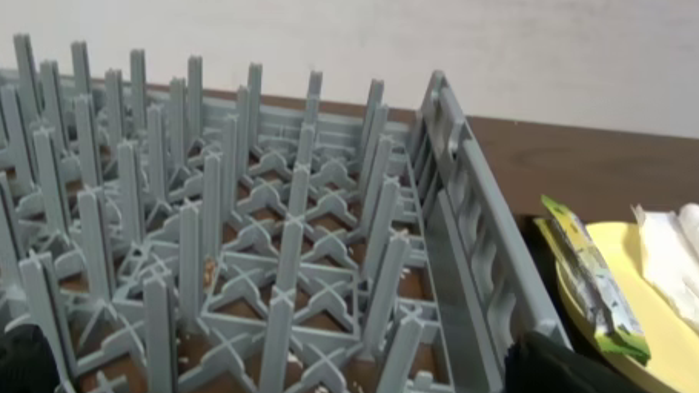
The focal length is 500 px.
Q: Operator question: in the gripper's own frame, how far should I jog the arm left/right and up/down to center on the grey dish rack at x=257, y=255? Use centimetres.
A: Shift 1.7 centimeters left and 13.4 centimeters down.
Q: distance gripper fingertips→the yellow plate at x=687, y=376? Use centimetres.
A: Approximately 32.6 centimeters.
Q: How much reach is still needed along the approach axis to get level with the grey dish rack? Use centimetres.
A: 22.3 centimeters ahead.
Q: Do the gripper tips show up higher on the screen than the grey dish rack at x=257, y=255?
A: No.
